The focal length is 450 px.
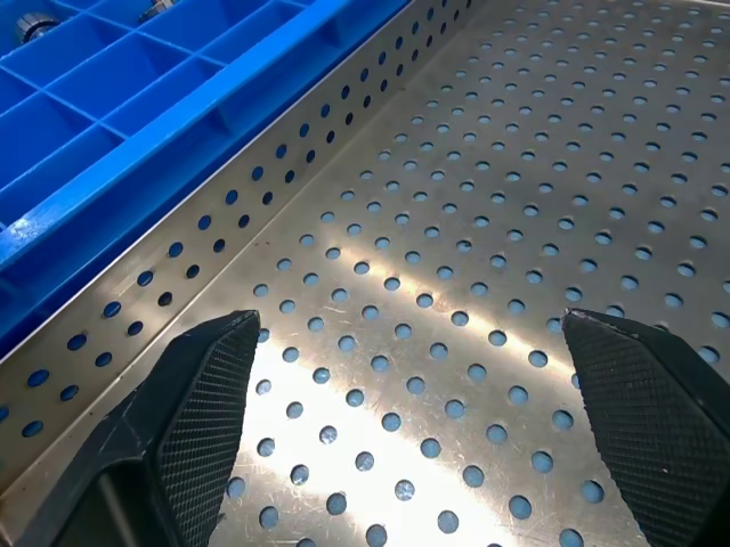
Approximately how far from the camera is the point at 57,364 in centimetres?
15.7

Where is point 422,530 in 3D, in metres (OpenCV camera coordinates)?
(0.021, 0.085, 0.148)

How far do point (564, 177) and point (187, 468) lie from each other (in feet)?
0.708

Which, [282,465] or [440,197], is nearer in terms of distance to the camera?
[282,465]

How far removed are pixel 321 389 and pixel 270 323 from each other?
0.038 metres

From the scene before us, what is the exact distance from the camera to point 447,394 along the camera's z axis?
0.563ft

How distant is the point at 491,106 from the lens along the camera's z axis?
256mm

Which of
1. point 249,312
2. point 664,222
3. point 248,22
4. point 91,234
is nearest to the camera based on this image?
point 249,312

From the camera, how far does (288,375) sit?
18.3 cm

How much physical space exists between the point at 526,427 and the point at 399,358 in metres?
0.053

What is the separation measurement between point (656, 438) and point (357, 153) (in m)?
0.204

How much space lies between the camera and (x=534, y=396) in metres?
0.167

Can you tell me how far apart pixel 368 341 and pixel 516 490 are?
7.6 cm

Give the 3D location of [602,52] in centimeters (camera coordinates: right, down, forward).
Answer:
(14.7, -13.4, 27.1)

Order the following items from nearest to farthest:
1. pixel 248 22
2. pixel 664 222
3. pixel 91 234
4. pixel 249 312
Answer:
pixel 249 312 < pixel 91 234 < pixel 664 222 < pixel 248 22

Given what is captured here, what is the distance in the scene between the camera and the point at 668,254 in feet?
0.630

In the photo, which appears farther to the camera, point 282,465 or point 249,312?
point 282,465

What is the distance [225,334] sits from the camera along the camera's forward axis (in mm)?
82

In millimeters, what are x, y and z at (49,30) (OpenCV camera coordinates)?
(-193, -153, 280)

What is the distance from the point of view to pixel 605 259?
0.195 m

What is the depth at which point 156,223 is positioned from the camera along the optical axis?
165 millimetres

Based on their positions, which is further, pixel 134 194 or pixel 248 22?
pixel 248 22

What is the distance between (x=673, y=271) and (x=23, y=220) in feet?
0.804
